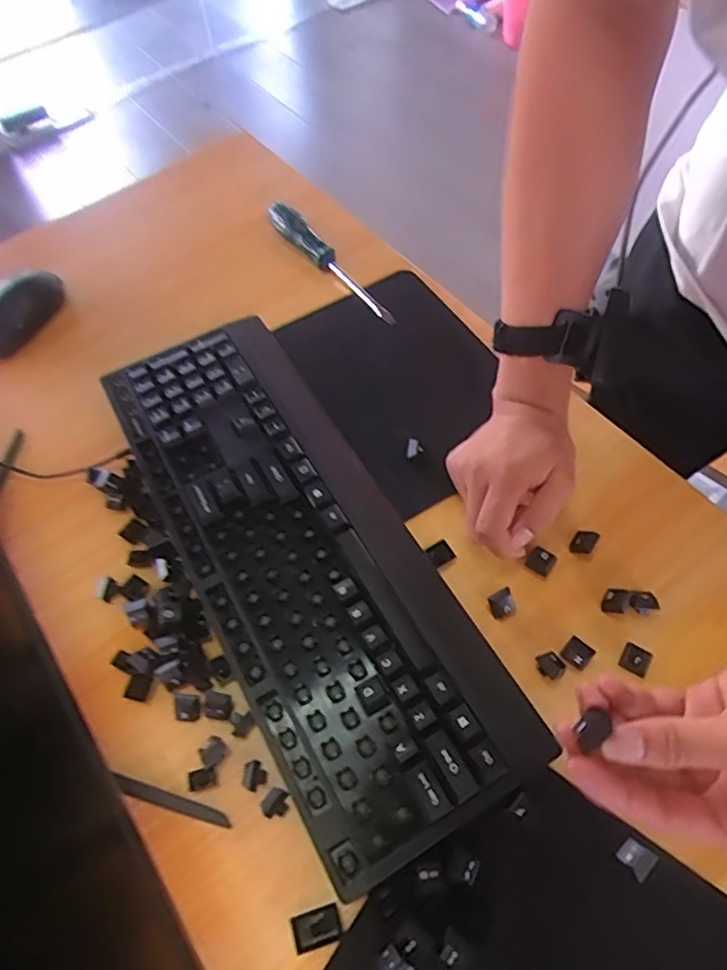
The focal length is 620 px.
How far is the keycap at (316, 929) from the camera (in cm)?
34.4
